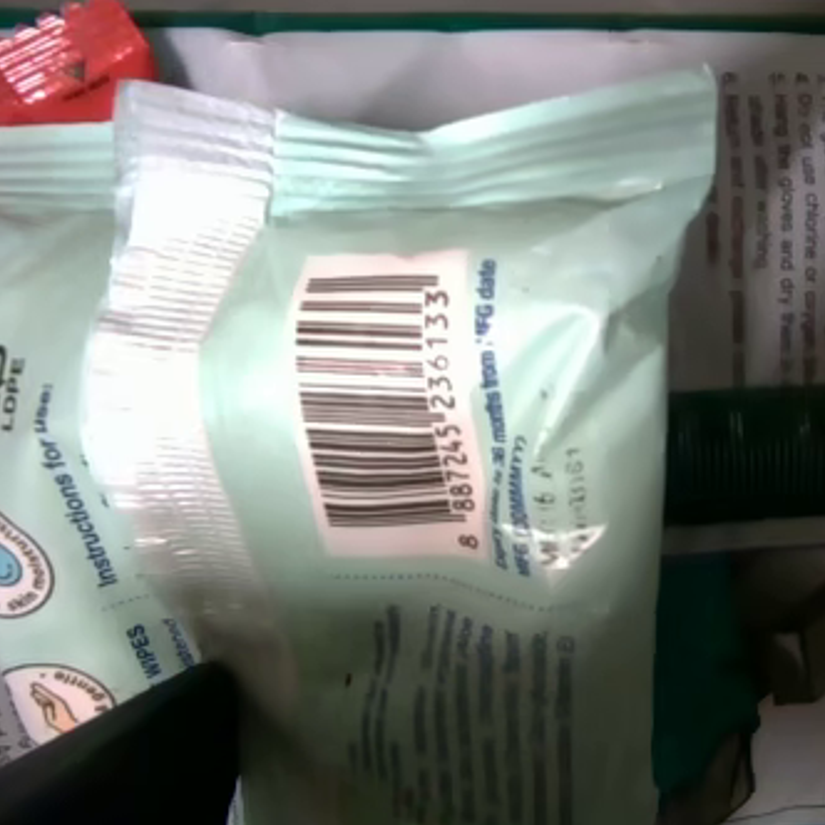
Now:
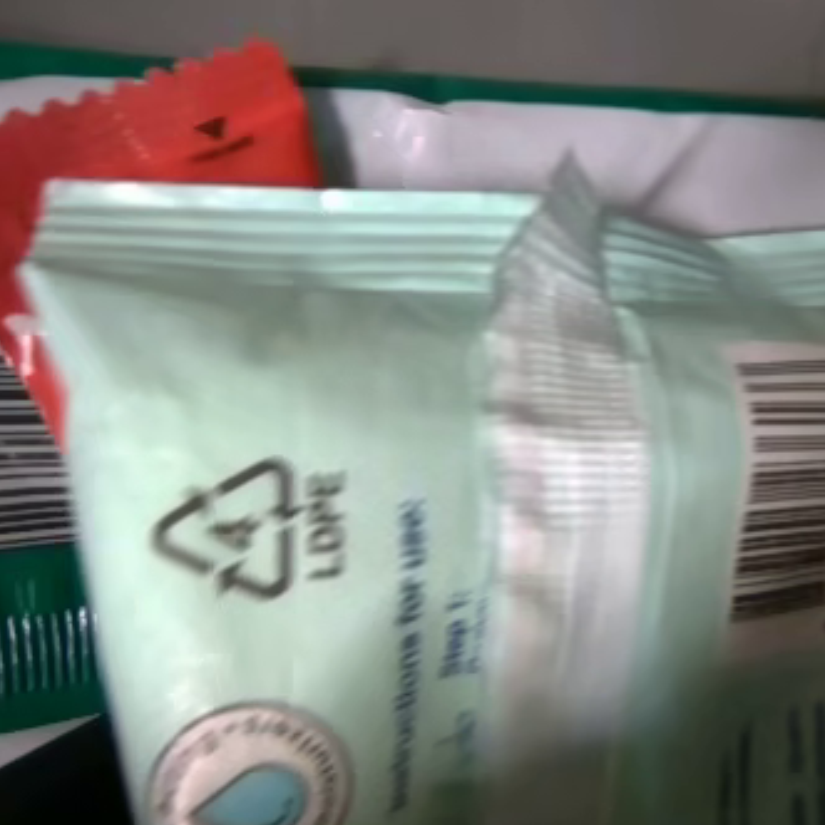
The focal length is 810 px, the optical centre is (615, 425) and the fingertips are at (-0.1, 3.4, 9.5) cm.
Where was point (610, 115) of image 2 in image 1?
[403, 37]
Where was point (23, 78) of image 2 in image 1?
out of view
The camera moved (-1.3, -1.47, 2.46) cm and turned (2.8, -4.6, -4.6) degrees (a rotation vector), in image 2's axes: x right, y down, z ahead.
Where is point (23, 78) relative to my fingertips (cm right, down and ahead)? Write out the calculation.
Match in image 1: out of view, so can't triangulate
Depth ≈ 8.6 cm
Right of the camera = (x - centre x) × depth / focal length = (23 - 615) × 8.6 / 810 = -6.3 cm
Down from the camera = (y - centre y) × depth / focal length = (78 - 425) × 8.6 / 810 = -3.7 cm
From the fingertips = (right, down, depth) - fingertips = (-6.3, -3.7, 8.6) - (-0.1, 3.4, 9.5) = (-6.2, -7.1, -0.9) cm
Would the fingertips close on that exact spot? no
